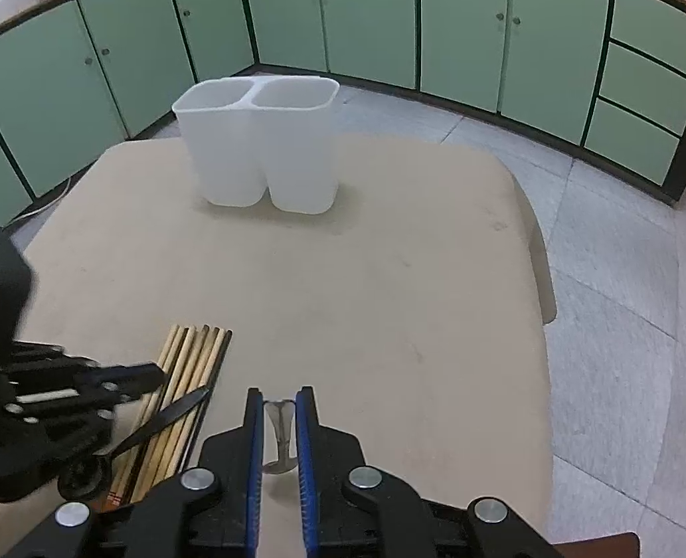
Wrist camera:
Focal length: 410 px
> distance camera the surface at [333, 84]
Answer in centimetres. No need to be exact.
35
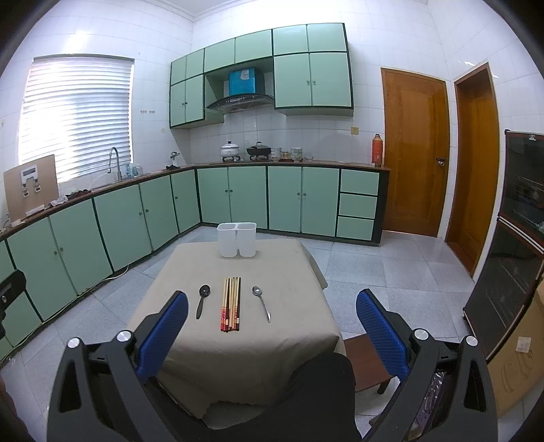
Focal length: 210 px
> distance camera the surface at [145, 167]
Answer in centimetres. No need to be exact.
218
